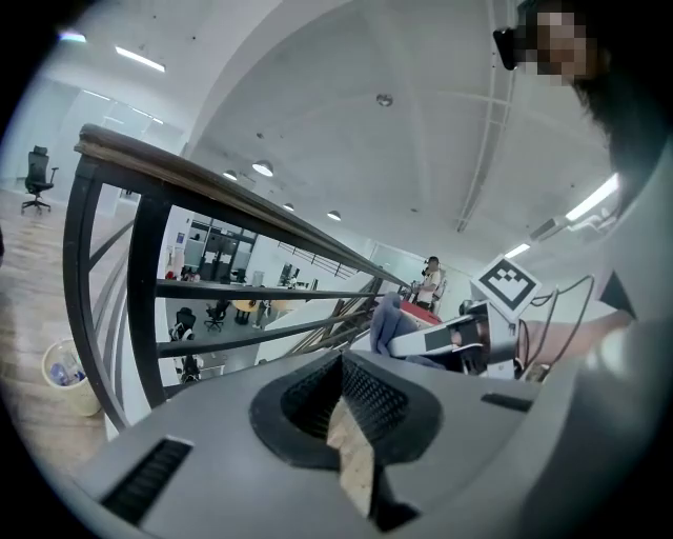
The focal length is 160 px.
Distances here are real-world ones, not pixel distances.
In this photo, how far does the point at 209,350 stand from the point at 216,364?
3604 mm

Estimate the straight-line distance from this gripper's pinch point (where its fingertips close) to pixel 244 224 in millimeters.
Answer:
382

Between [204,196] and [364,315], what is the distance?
1.498 m

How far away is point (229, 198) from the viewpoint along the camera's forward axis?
0.947ft

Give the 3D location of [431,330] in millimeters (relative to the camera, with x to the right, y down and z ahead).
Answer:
(110, 71, 168)

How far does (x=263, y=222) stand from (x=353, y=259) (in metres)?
0.558

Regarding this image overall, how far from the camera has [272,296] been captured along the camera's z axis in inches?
20.41

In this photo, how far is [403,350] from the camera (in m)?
0.172

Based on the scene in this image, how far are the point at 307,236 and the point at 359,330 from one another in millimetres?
1322

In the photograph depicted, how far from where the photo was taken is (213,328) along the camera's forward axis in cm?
431.0

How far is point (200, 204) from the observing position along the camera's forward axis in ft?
0.822

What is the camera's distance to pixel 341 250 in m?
0.723

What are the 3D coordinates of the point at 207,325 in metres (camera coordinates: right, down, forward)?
(-4.391, 1.834, 4.247)

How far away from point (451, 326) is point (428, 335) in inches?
1.15

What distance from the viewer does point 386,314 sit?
19.9 centimetres

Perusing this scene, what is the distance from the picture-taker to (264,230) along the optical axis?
40.2 cm

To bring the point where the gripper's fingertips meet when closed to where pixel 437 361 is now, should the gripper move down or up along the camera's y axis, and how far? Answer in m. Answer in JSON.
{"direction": "down", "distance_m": 0.059}

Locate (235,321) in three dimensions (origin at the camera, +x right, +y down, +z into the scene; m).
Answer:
(-4.007, 1.950, 5.308)

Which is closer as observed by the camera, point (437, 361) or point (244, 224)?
point (437, 361)

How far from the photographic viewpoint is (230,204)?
297 millimetres

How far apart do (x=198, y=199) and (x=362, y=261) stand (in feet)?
2.733
